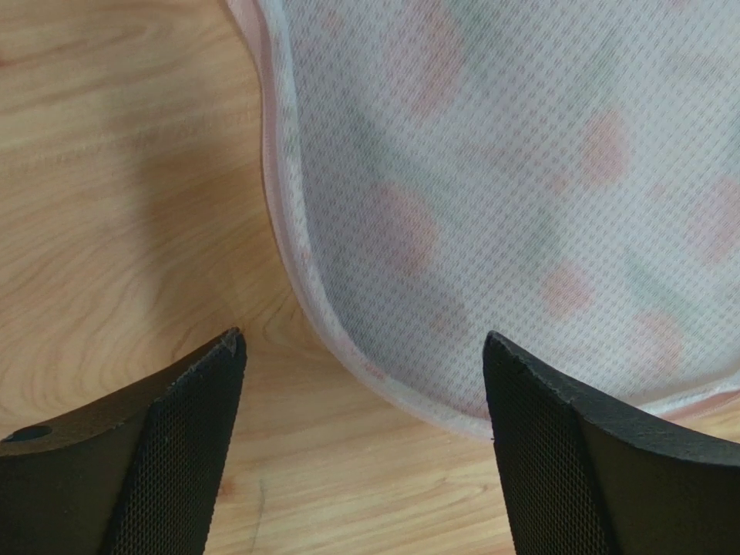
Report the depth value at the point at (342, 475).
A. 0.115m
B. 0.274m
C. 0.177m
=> C.
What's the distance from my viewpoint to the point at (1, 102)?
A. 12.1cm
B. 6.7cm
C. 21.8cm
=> A.
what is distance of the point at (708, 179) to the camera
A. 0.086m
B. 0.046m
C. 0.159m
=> C.
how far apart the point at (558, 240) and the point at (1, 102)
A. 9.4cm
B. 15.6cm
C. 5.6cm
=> B.
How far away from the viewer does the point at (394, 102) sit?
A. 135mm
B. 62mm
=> A.
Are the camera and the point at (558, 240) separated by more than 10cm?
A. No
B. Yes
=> B.
